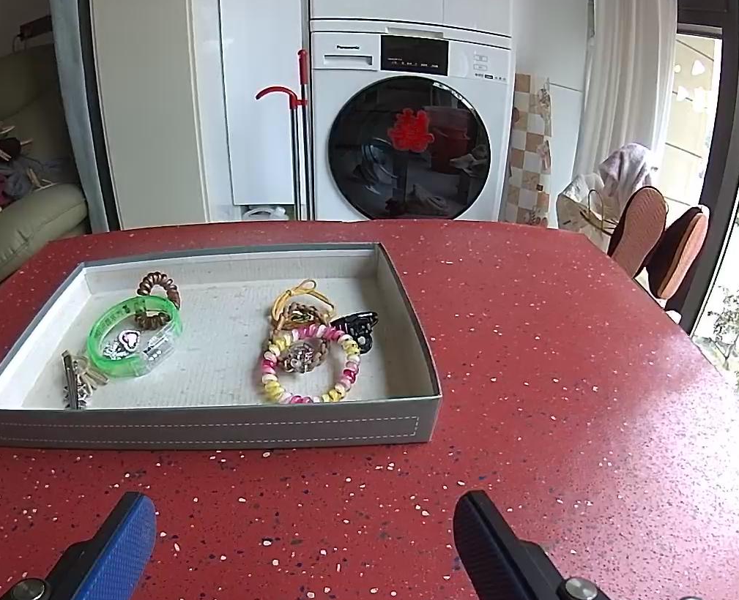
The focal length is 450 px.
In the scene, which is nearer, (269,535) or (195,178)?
(269,535)

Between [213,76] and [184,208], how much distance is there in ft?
1.39

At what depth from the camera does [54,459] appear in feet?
0.70

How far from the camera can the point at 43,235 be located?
843 mm

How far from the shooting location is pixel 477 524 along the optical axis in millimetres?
89

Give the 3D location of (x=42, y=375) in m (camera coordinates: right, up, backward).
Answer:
(-0.247, -0.049, -0.273)

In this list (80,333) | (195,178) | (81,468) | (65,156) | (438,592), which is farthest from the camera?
(65,156)

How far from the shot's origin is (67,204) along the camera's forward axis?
0.96 meters

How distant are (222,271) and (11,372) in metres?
0.21

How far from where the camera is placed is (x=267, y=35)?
115.0 centimetres

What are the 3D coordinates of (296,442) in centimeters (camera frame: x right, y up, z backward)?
(-4.0, -7.8, -23.7)

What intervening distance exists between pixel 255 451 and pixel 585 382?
9.64 inches

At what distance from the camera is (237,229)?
20.95 inches

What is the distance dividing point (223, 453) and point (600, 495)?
22.4 centimetres

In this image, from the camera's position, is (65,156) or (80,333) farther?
(65,156)

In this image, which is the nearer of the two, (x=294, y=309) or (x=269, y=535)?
(x=269, y=535)

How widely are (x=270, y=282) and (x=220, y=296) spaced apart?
4.9 cm

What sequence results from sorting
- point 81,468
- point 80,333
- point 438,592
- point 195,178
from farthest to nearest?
1. point 195,178
2. point 80,333
3. point 81,468
4. point 438,592

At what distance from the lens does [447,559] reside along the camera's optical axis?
0.19 m

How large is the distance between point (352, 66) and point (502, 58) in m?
0.45

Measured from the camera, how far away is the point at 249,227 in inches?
21.17

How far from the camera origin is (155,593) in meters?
0.15

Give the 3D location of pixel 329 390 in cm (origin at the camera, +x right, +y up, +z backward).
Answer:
(-2.6, -5.8, -28.3)
